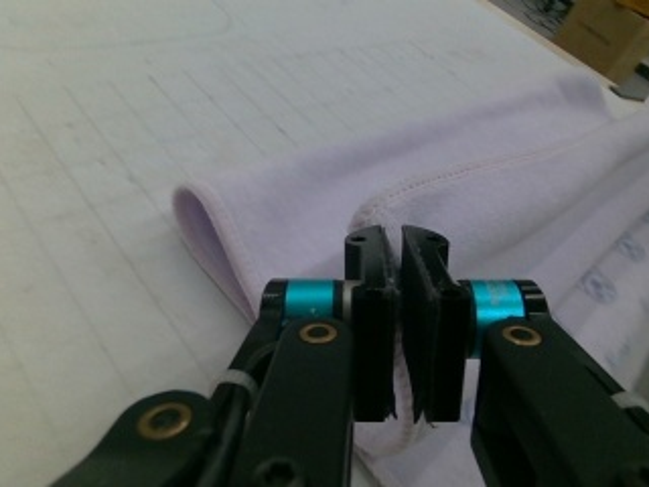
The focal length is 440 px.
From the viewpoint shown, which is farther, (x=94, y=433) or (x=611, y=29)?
(x=611, y=29)

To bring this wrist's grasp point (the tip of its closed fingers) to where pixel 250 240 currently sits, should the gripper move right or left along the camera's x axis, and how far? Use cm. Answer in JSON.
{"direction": "left", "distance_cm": 4.3}

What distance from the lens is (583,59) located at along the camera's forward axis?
7.938 feet

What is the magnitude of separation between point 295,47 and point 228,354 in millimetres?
221

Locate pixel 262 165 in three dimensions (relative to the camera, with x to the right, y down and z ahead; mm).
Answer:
(-25, -32, 182)

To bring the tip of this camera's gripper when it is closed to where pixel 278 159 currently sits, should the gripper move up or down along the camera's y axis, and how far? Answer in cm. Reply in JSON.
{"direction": "up", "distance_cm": 4.3}

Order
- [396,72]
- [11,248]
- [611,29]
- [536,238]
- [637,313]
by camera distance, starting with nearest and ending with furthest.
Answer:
[11,248]
[536,238]
[637,313]
[396,72]
[611,29]

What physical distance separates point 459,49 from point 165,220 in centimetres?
31.4

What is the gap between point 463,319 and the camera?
0.076 meters

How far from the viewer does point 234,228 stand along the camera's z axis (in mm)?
157

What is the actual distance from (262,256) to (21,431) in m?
0.083

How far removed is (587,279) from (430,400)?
0.581 feet

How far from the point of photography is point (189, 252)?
16.6cm

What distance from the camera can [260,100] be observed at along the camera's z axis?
0.241 metres

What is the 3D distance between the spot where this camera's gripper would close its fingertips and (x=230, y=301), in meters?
0.067

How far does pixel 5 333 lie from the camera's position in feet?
0.428

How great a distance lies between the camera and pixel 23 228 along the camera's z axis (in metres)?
0.154

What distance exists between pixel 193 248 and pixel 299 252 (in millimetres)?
39

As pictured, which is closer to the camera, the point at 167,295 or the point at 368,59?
the point at 167,295

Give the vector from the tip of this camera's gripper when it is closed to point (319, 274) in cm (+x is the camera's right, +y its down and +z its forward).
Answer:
(-1.8, 0.5, 5.8)

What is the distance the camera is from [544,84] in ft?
1.106

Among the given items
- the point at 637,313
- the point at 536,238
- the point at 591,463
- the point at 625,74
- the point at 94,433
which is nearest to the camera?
the point at 591,463

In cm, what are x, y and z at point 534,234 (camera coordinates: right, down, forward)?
(9.0, -0.4, 18.4)

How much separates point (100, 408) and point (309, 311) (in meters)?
0.080

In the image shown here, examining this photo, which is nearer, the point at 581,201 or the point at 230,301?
the point at 230,301

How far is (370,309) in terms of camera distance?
78mm

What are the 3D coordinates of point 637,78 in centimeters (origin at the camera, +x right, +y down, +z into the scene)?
(195.4, -103.3, 262.0)
